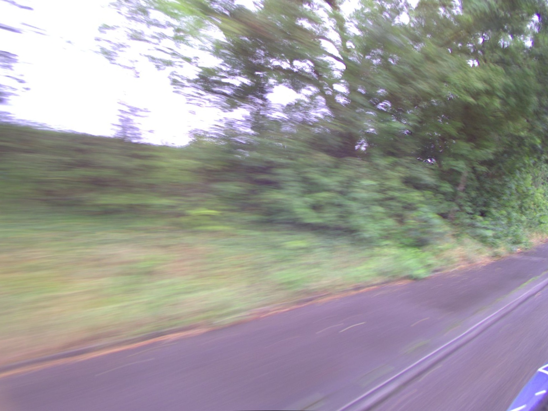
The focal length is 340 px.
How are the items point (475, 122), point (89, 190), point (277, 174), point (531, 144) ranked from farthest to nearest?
point (531, 144)
point (475, 122)
point (277, 174)
point (89, 190)

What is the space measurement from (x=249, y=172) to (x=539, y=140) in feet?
40.0

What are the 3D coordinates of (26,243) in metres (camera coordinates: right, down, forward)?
(-2.69, 0.39, 3.73)

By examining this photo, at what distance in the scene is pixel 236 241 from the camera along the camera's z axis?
17.2ft

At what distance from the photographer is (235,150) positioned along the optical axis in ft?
22.9

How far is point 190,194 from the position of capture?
5.35m

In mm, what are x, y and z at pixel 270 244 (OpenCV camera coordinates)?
(-55, 619, 5592)

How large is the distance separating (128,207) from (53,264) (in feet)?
4.00

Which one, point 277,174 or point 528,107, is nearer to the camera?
point 277,174

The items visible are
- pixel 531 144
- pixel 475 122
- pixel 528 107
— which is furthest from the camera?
pixel 531 144

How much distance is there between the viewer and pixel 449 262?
23.7 feet

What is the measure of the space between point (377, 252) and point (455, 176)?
565 centimetres

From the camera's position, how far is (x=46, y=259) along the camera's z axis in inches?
146

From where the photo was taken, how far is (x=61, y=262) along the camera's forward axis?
373 centimetres

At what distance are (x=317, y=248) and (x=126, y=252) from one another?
3094mm

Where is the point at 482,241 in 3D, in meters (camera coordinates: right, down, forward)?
(5.68, 0.93, 9.23)

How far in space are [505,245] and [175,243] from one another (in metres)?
9.62

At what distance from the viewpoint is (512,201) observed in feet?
41.8

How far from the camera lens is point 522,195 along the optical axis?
14945mm

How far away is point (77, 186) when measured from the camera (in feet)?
14.0

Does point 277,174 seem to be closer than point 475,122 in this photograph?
Yes

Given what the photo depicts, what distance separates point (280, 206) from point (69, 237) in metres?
3.19
